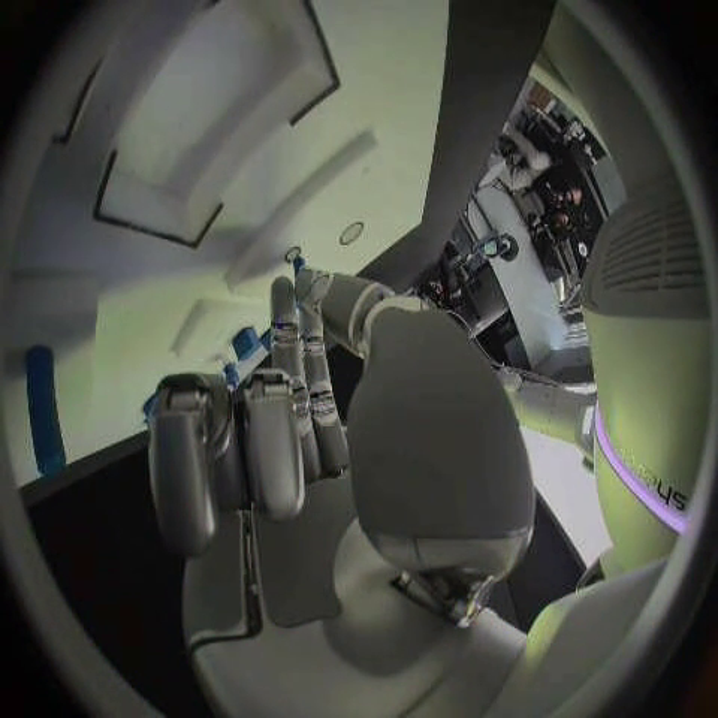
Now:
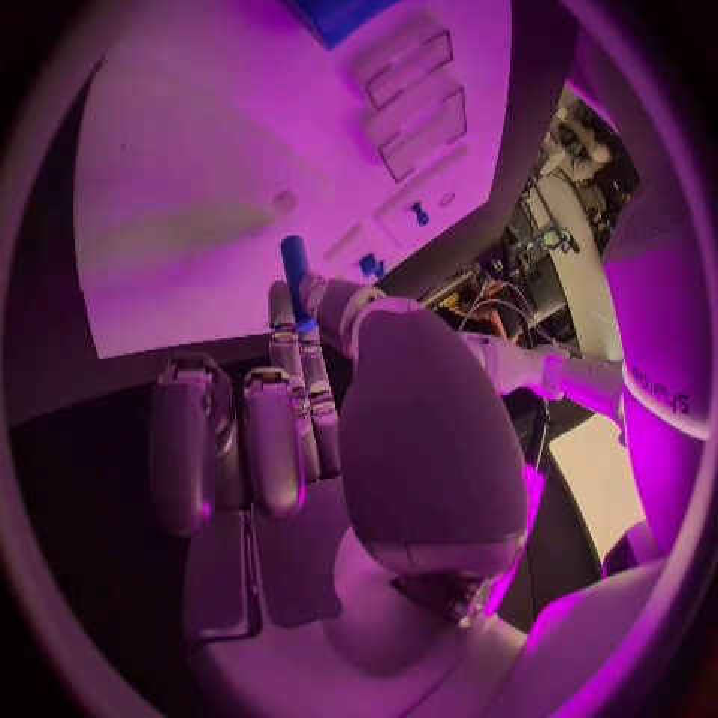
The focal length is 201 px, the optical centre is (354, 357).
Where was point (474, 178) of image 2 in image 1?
[398, 196]
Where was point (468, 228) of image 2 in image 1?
[398, 257]
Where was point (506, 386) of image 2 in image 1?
hidden
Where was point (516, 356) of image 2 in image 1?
hidden
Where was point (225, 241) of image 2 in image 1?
out of view
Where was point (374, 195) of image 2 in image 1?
[204, 262]
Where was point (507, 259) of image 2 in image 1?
[447, 280]
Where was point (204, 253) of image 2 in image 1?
out of view
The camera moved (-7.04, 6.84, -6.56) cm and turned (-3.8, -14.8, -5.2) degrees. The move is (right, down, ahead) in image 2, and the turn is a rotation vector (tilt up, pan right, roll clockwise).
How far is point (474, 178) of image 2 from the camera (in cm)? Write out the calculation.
In image 1: (398, 196)
Lens distortion: too large to triangulate
Estimated depth: about 19.0 cm
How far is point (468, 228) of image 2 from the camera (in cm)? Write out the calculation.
In image 1: (398, 257)
Lens distortion: too large to triangulate
Estimated depth: about 33.4 cm
